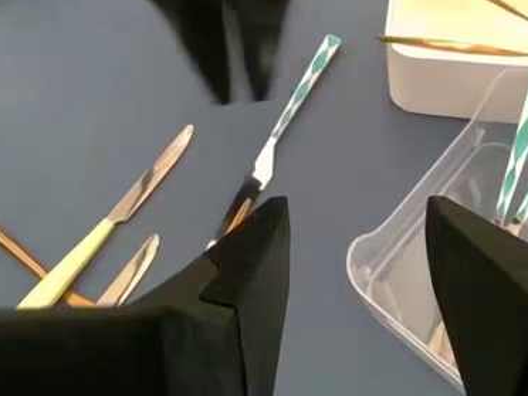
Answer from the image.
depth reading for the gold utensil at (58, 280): 344 mm.
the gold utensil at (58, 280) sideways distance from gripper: Left by 201 mm.
